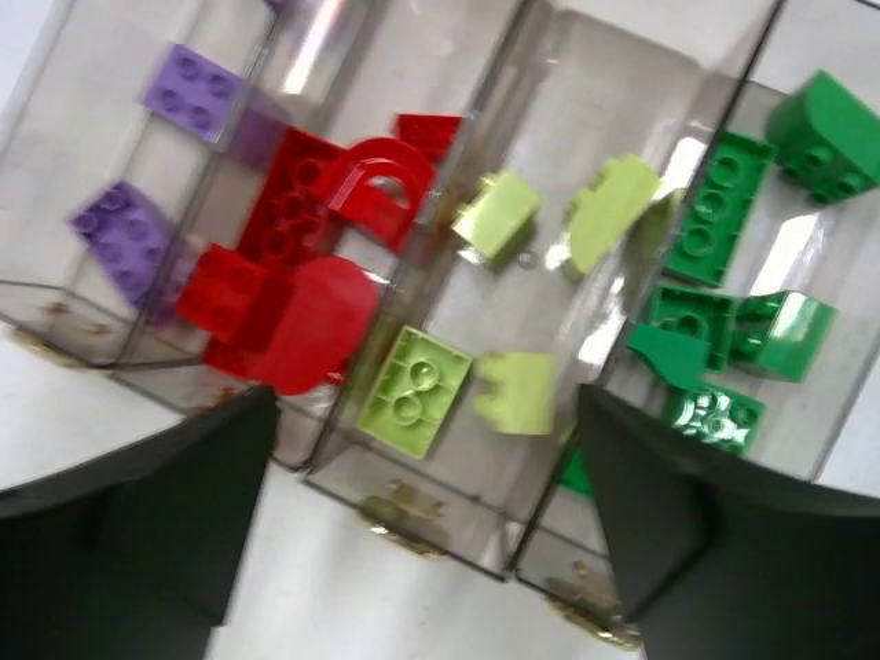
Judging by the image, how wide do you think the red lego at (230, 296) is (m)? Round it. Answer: around 0.04 m
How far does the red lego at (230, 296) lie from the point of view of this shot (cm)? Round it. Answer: around 20 cm
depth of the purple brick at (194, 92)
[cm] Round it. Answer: around 23 cm
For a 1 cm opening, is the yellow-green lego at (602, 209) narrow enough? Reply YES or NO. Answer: NO
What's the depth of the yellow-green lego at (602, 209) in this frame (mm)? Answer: around 208 mm
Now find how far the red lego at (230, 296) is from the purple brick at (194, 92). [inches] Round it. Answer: around 4 in
